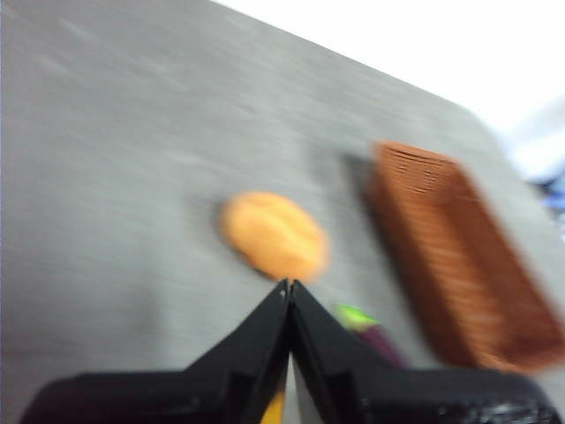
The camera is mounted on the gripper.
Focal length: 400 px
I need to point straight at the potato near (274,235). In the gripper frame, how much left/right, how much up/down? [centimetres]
1.1 centimetres to the left, then 5.6 centimetres down
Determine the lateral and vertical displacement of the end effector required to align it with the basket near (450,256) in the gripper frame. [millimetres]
206 millimetres to the right, then 161 millimetres down
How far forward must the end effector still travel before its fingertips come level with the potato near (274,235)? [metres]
About 0.176 metres
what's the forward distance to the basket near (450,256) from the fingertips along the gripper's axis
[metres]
About 0.347 metres
